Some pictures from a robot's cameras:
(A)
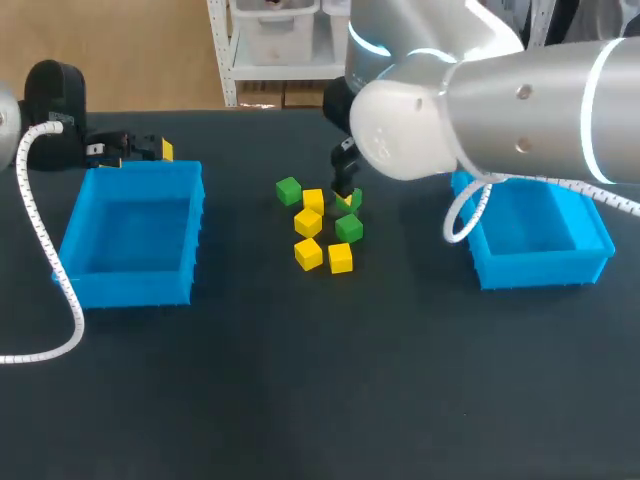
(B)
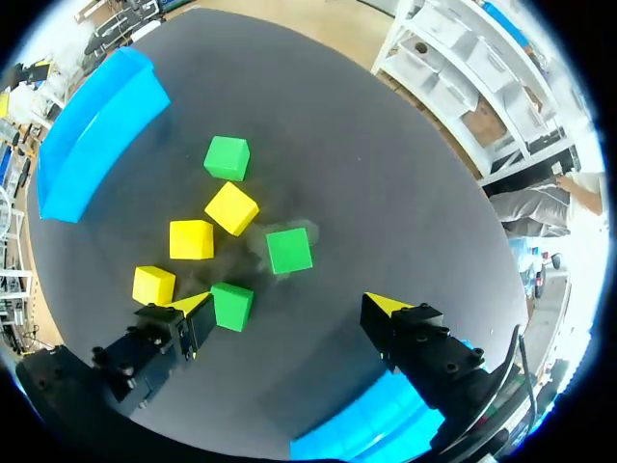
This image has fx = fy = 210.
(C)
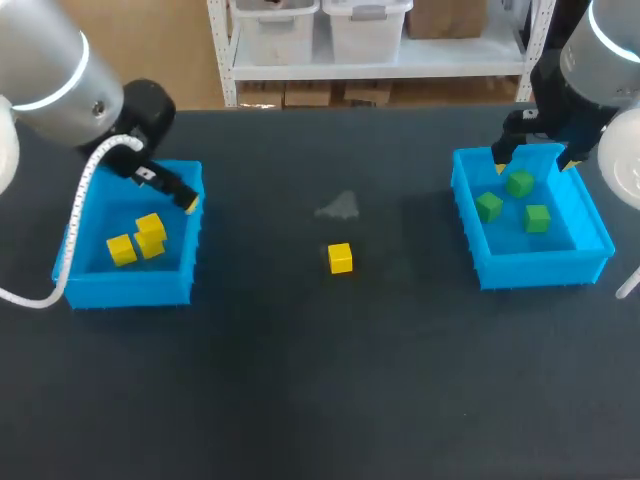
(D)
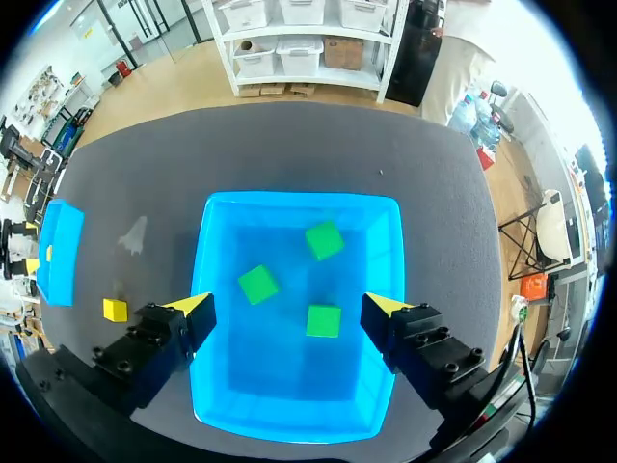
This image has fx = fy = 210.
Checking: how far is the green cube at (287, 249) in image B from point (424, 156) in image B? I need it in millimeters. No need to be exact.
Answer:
185
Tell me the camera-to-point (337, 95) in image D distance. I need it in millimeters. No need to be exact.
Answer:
1216
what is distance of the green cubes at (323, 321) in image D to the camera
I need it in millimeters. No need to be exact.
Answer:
181
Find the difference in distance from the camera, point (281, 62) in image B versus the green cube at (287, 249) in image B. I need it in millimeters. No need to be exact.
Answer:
60
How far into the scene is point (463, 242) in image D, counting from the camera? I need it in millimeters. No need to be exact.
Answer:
212
